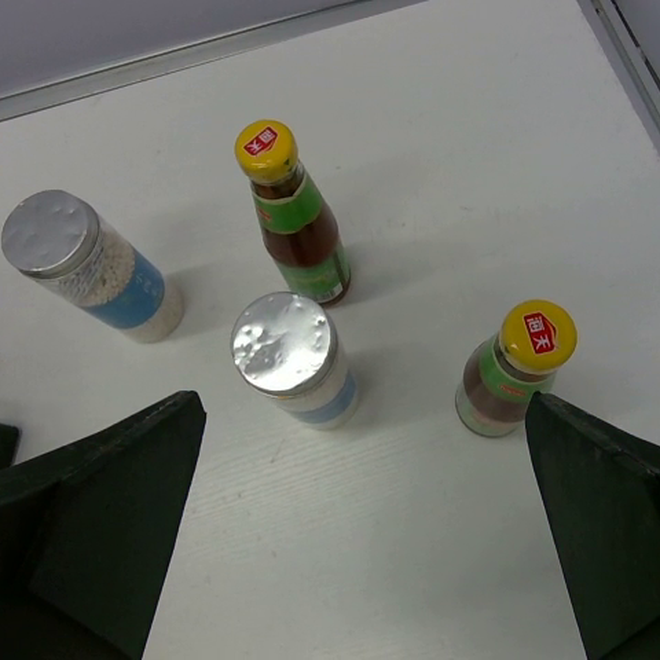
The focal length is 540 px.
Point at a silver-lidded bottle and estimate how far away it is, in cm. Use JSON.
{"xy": [58, 241], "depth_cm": 32.6}
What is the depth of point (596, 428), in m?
0.110
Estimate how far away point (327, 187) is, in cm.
49.0
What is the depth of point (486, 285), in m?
0.447
